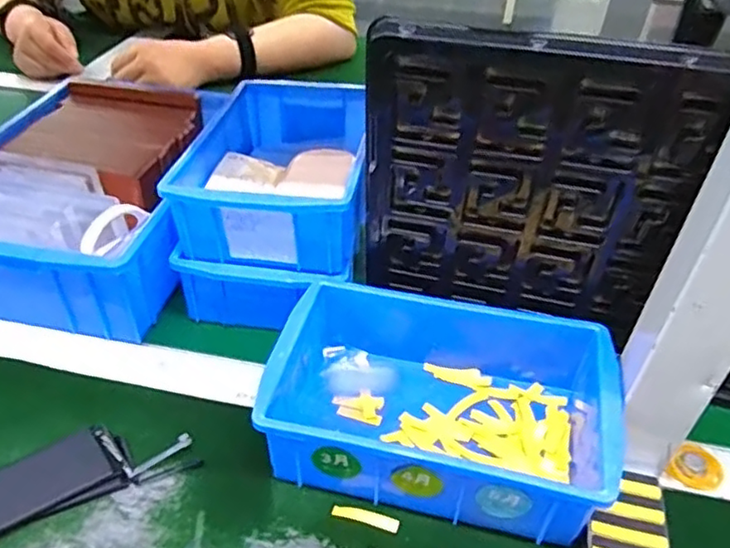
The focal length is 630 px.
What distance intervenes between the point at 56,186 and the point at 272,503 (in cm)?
31.0

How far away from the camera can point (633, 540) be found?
1.118 ft

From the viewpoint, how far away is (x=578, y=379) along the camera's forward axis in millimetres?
429

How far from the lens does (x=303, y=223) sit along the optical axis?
1.385ft

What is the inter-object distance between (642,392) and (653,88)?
0.521 feet

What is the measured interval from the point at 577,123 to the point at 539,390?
0.605 ft

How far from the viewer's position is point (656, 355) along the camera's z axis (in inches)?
13.32

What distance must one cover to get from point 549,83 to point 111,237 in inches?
12.95

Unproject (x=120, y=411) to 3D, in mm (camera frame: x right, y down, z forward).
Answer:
(-165, 94, 412)

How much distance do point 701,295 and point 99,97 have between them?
1.921ft

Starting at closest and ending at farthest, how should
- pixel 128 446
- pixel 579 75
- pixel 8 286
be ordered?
pixel 579 75 → pixel 128 446 → pixel 8 286

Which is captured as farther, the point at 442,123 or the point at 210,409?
the point at 210,409

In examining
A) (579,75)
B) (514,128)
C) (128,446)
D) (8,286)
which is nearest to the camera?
(579,75)

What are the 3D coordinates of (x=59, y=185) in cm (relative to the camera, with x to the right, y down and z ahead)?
(-24.5, -6.9, 50.1)

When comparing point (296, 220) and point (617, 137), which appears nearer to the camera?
point (617, 137)

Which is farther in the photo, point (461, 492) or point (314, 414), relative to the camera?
point (314, 414)

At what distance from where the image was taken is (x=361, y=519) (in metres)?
0.363

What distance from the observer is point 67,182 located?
1.658ft

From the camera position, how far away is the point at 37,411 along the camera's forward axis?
41.3 centimetres

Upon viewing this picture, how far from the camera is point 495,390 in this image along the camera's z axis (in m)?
0.433

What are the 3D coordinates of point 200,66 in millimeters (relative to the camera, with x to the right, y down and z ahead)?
(-213, -261, 826)

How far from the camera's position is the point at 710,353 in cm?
32.9

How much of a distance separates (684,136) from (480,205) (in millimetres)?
110
